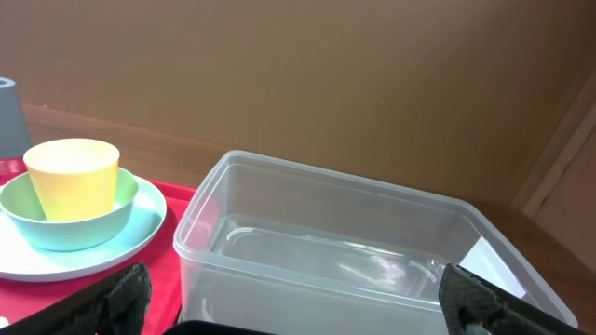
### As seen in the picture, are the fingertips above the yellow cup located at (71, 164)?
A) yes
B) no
B)

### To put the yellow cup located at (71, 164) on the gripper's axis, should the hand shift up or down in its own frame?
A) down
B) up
A)

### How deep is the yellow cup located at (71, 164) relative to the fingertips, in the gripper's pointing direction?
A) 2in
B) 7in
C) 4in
B)

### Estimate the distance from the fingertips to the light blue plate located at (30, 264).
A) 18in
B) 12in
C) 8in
B)

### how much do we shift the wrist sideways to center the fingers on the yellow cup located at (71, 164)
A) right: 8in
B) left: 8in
B)

